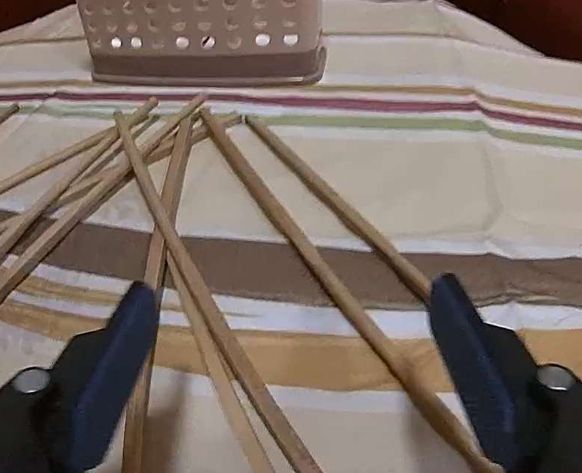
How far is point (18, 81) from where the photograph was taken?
338 mm

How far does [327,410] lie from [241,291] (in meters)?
0.062

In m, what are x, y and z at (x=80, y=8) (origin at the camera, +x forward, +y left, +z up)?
(0.281, 0.157, 0.164)

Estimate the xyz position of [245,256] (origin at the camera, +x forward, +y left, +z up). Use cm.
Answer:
(19.9, 1.9, -0.9)

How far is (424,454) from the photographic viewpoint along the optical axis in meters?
0.136

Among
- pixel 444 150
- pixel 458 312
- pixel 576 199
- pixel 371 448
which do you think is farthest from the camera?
pixel 444 150

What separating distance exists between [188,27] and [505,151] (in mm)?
216

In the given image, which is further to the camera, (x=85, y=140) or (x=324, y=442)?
(x=85, y=140)

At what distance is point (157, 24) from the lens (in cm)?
28.0

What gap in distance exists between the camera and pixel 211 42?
285mm

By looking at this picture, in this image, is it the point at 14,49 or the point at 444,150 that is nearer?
the point at 444,150

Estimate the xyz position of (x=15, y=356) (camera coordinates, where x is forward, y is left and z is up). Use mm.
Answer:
(163, 115, -55)

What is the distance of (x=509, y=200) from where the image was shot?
0.210 m

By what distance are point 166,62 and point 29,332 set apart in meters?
0.212

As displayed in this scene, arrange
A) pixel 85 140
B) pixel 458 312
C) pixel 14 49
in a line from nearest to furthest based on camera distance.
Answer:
pixel 458 312 → pixel 85 140 → pixel 14 49

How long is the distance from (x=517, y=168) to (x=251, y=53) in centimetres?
18.4

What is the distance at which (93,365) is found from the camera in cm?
8.2

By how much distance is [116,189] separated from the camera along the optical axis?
9.22 inches

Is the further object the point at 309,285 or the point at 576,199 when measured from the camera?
the point at 576,199

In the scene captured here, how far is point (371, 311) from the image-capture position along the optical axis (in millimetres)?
176

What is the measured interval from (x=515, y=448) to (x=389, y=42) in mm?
331

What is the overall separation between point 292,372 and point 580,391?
0.349 ft

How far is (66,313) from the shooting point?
17.9 cm
